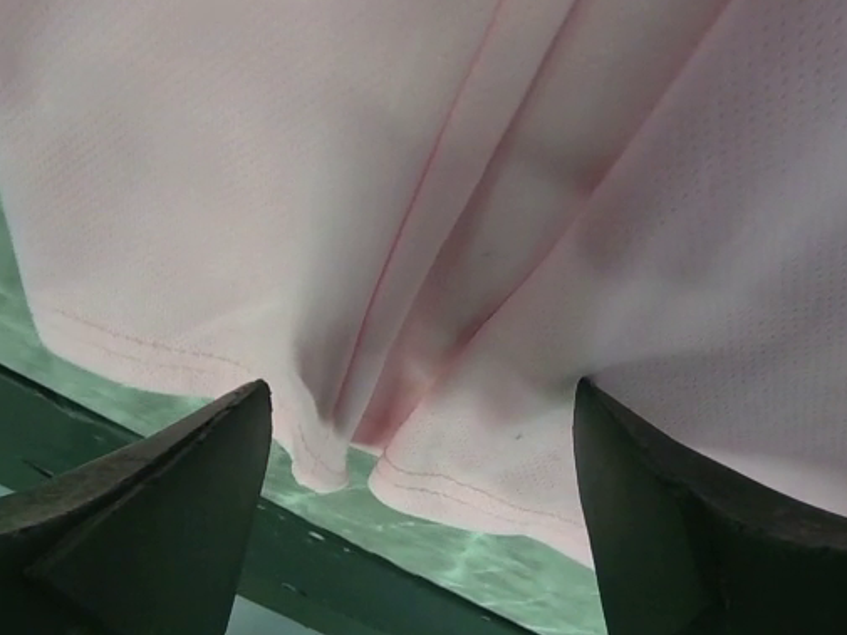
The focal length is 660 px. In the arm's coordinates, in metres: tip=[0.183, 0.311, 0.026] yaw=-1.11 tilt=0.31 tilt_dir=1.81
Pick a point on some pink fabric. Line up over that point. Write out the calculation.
Pink fabric: pixel (420, 173)
Going straight down, the gripper lands at: (431, 368)
Error right in the picture ≈ -0.002 m
Error up in the picture ≈ 0.052 m
Picture right, in the arm's axes = (cos(yaw), sin(yaw)) = (cos(-1.11), sin(-1.11)) = (0.445, -0.896)
Picture up, in the arm's axes = (-sin(yaw), cos(yaw)) = (0.896, 0.445)
Move = error right * picture right + error up * picture up = -0.002 * (0.445, -0.896) + 0.052 * (0.896, 0.445) = (0.046, 0.025) m
New position = tip + move = (0.183, 0.311) + (0.046, 0.025) = (0.229, 0.336) m
Distance to move = sqrt(0.046^2 + 0.025^2) = 0.052 m
Lined up already (within 0.02 m)? 0.052 >= 0.02, so no
